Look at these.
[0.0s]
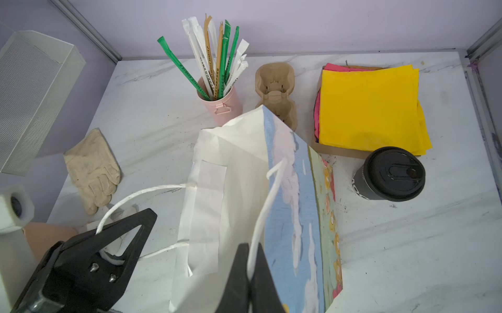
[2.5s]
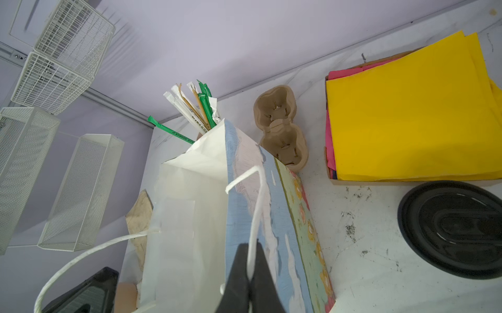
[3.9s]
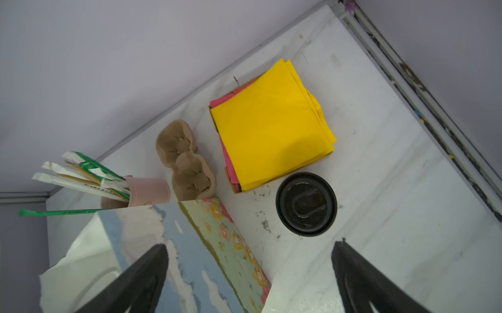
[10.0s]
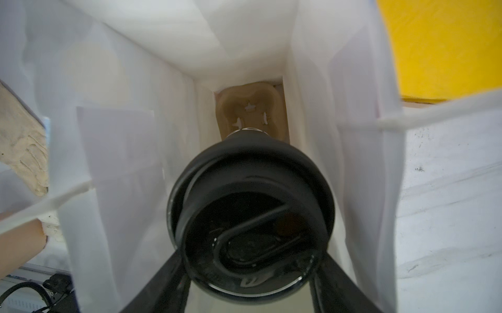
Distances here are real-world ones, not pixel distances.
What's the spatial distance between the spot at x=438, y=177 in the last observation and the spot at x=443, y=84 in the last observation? 14.9 cm or so.
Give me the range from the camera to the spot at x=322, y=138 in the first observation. Its depth is about 41.1 cm.
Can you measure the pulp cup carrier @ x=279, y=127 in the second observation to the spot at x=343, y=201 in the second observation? approx 18.9 cm
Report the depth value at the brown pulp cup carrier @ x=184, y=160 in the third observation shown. 42.2 cm or so.
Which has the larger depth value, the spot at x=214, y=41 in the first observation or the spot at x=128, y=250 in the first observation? The spot at x=214, y=41 in the first observation is farther.
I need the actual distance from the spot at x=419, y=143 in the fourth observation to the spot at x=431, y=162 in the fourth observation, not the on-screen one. About 3.5 cm.
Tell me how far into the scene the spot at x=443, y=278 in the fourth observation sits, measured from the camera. Close to 31.0 cm.
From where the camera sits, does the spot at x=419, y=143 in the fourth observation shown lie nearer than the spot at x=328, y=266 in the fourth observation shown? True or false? false
